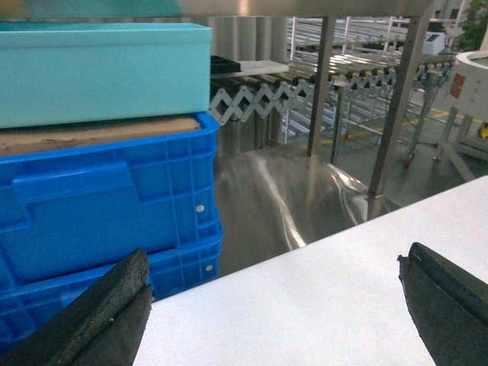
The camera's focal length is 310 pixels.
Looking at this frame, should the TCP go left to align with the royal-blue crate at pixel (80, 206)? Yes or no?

yes

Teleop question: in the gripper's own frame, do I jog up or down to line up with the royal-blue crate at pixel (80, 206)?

down

